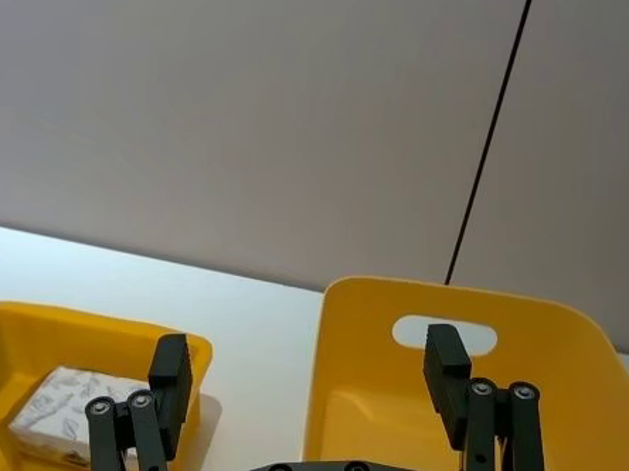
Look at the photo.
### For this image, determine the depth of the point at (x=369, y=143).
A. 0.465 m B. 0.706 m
A

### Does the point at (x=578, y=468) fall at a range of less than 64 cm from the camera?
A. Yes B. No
A

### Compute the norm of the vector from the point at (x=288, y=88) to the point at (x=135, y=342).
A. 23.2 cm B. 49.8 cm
A

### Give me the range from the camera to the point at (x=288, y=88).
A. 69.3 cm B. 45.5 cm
B

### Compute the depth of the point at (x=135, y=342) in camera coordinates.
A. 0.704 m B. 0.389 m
B

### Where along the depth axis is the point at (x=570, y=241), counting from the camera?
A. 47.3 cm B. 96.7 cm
A

